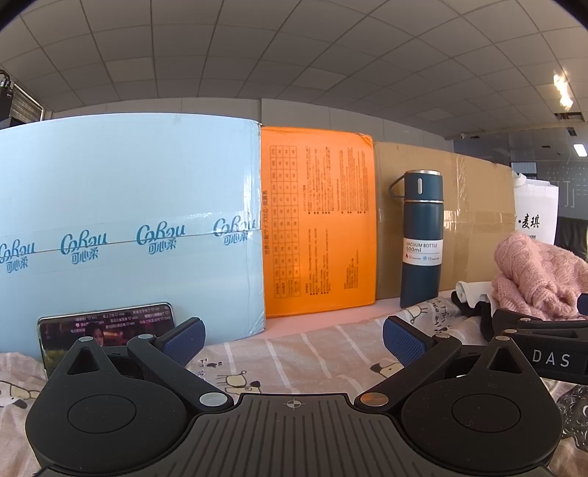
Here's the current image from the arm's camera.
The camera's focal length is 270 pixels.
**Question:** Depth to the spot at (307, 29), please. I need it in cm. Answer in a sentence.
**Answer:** Relative to the camera, the spot at (307, 29) sits at a depth of 202.6 centimetres.

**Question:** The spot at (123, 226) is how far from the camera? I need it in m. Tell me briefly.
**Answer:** The depth of the spot at (123, 226) is 0.245 metres.

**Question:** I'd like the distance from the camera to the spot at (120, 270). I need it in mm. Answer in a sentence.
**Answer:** The spot at (120, 270) lies at roughly 247 millimetres from the camera.

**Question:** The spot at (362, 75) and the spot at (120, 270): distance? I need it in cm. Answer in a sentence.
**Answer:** The actual distance between the spot at (362, 75) and the spot at (120, 270) is close to 375.8 centimetres.

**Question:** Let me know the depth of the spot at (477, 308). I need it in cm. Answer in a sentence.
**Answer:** The estimated depth of the spot at (477, 308) from the camera is 30.4 centimetres.

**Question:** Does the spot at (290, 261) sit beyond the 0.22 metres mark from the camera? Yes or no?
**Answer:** Yes

